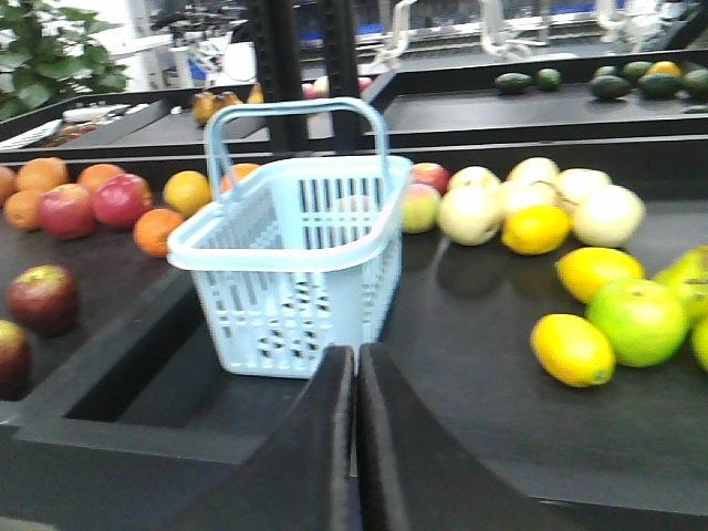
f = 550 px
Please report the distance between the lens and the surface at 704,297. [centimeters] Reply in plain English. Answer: Looks like 50.8 cm.
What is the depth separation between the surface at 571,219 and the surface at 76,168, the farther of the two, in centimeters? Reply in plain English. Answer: Close to 45.4 cm.
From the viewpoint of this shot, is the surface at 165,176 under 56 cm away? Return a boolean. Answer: false
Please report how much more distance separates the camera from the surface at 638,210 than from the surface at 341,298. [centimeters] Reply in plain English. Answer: By about 21.3 cm.
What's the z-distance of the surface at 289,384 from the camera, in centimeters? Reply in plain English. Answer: It's about 54.0 cm away.
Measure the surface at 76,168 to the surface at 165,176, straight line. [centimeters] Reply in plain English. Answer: Estimated: 20.8 cm.
